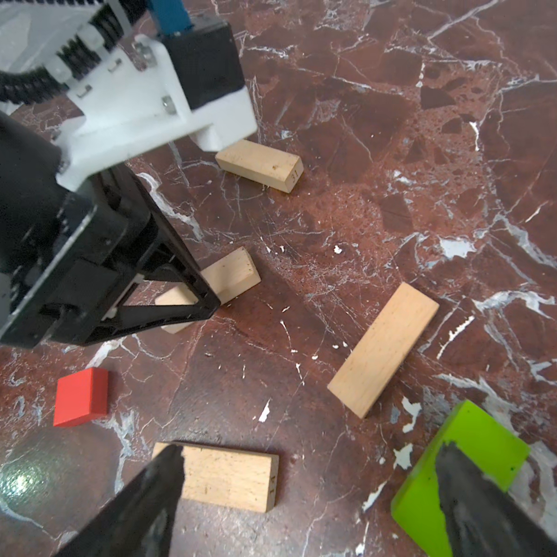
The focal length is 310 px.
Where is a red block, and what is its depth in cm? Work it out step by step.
Location: (81, 399)
Opposite edges: (56, 396), (106, 397)
Apparent span = √((106 - 56)² + (397 - 396)²) = 50 px
Real span ≈ 3.4 cm
Depth = focal length × real span / apparent span = 310 × 3.4 / 50 = 21.1 cm
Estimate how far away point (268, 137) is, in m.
0.29
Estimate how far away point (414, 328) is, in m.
0.18
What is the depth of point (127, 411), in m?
0.22
